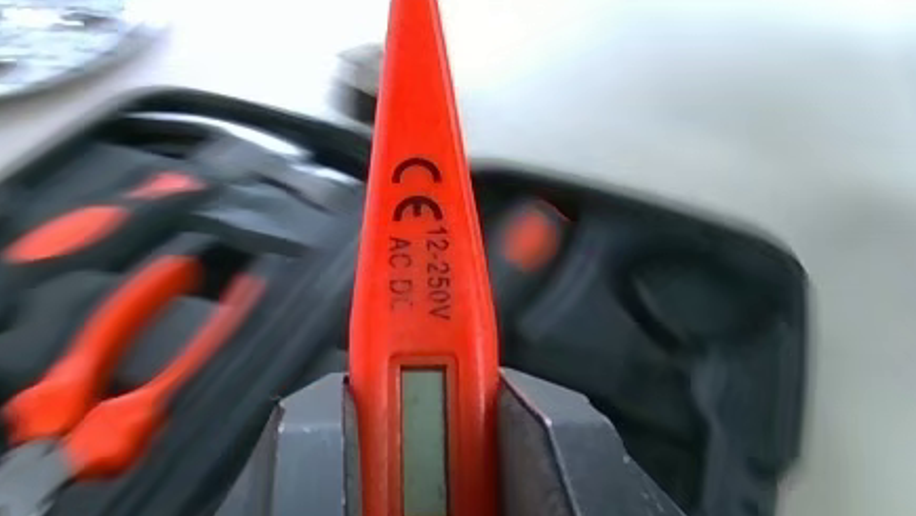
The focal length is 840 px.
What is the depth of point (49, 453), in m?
0.246
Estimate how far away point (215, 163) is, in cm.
35.6
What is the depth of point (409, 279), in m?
0.097
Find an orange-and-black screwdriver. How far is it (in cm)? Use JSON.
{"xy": [422, 325], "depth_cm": 9.5}
